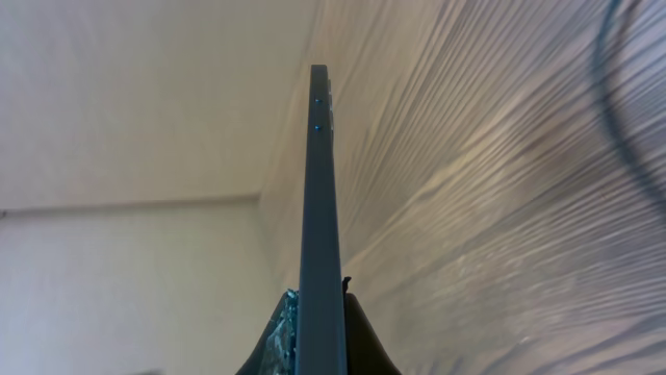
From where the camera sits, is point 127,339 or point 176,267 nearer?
point 127,339

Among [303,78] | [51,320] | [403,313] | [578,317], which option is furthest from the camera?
[51,320]

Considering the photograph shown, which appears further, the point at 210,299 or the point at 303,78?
the point at 210,299

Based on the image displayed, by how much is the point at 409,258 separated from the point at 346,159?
0.186 meters

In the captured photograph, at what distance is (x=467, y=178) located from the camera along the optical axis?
0.306 metres

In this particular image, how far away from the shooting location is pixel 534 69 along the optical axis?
0.242 metres

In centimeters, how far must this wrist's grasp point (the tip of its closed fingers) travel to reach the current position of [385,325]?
39.6

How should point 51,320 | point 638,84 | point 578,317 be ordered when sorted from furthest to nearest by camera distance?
point 51,320 → point 578,317 → point 638,84

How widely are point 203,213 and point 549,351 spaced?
95.5 cm

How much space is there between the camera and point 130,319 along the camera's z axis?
83.2 centimetres

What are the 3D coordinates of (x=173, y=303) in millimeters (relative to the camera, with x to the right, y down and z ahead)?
(-409, 307, 877)

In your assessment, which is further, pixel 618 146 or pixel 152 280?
pixel 152 280

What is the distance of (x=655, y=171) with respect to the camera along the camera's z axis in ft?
0.611

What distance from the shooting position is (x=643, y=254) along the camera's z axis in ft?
0.638

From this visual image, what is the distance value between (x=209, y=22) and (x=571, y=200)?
53.9 cm

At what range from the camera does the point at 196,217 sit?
1.017 meters

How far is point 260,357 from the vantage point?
2.42 inches

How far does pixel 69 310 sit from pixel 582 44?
106.2 centimetres

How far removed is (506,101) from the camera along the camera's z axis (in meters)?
0.264

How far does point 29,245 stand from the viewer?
2.799ft

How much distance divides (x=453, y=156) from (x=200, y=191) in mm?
772

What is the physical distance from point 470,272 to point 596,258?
109mm

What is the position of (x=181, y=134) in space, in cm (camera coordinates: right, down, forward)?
(-32.0, -11.0, 72.6)

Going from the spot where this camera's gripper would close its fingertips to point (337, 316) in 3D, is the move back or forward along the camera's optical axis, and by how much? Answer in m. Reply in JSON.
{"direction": "back", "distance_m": 0.028}

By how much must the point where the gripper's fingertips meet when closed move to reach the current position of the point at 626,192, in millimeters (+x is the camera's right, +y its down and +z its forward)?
(176, -31, 104)

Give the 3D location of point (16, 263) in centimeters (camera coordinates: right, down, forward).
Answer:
(-77.4, 19.0, 82.6)

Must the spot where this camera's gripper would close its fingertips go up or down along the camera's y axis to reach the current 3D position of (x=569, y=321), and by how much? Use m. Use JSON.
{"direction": "down", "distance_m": 0.060}
